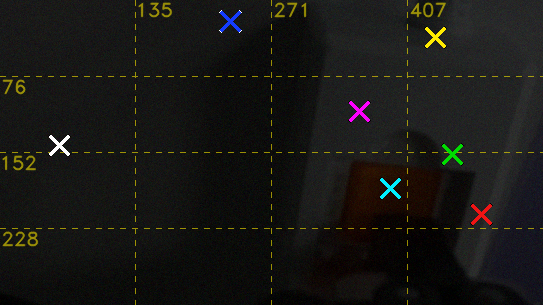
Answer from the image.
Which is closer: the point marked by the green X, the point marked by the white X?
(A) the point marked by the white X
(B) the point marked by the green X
B
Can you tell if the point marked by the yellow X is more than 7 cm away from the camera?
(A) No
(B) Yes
B
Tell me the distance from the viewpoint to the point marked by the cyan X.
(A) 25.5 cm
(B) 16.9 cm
B
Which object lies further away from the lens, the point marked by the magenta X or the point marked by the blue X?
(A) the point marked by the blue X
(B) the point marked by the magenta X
A
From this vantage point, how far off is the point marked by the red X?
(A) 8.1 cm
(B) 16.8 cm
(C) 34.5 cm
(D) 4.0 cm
B
